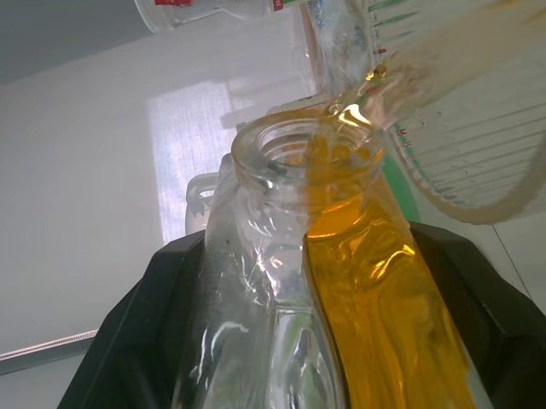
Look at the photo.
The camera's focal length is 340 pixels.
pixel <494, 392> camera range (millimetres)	65
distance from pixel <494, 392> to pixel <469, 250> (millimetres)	28
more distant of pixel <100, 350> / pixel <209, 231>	pixel <209, 231>
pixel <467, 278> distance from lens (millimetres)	67
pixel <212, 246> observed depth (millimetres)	87
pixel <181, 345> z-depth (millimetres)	67
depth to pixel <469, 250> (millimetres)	74
